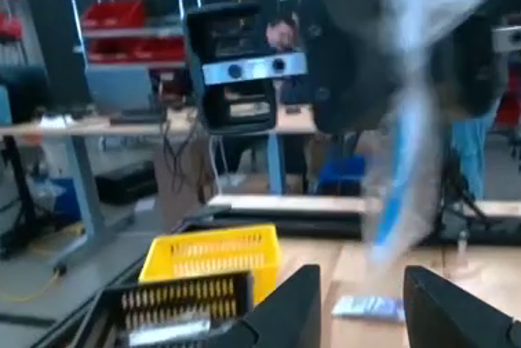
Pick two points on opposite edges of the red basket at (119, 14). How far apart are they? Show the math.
True size ≈ 61.3 cm
Edges: (84, 15), (144, 13)
Size in pixels = sqrt((144 - 84)^2 + (15 - 13)^2) = 60 px
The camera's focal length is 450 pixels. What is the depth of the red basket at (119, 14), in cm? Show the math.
Depth = focal length * true size / size in pixels = 450 * 61.3 / 60 = 459.8 cm
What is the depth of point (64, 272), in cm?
242.4
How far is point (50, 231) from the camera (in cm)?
288.1
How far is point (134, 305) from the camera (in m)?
0.462
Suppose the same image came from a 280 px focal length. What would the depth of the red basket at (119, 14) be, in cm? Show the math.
Depth = focal length * true size / size in pixels = 280 * 61.3 / 60 = 286.1 cm
